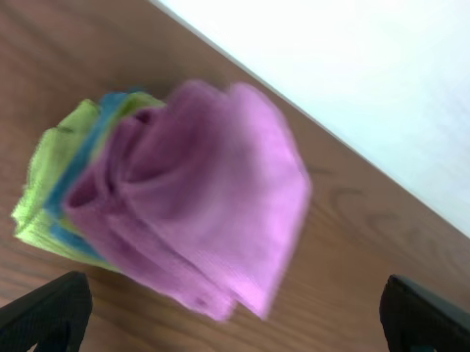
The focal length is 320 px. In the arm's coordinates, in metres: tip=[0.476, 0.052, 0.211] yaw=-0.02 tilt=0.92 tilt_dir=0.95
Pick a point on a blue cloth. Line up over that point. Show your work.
Blue cloth: at (114, 99)
Where the gripper would land: (72, 268)
Gap right in the picture ≈ 0.002 m
Gap up in the picture ≈ 0.134 m
Picture right, in the arm's axes = (cos(yaw), sin(yaw)) = (cos(-0.02), sin(-0.02)) = (1.000, -0.020)
Picture up, in the arm's axes = (-sin(yaw), cos(yaw)) = (0.020, 1.000)
Move = gap right × picture right + gap up × picture up = 0.002 × (1.000, -0.020) + 0.134 × (0.020, 1.000) = (0.005, 0.134) m
New position = tip + move = (0.476, 0.052) + (0.005, 0.134) = (0.481, 0.186) m
Distance to move = √(0.005² + 0.134²) = 0.134 m
Lined up already (within 0.02 m)? 0.134 ≥ 0.02, so no
